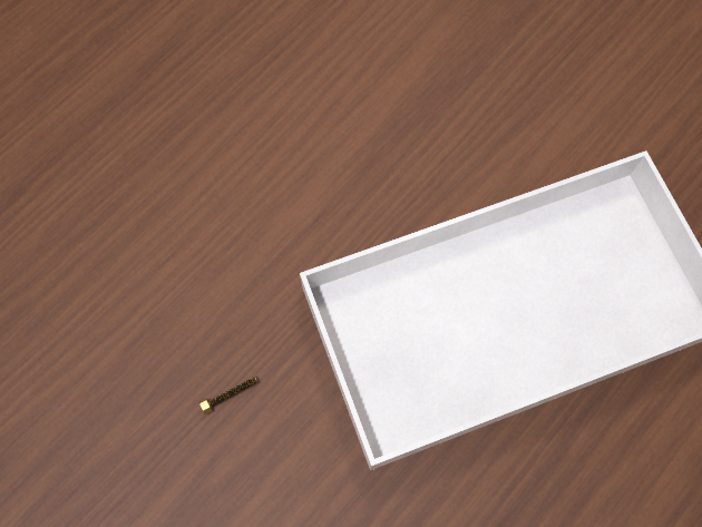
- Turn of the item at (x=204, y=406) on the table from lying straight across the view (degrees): 29 deg
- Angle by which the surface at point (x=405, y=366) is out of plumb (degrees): 90 deg
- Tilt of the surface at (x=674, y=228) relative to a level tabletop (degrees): 90 deg
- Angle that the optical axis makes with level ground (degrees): 70 deg
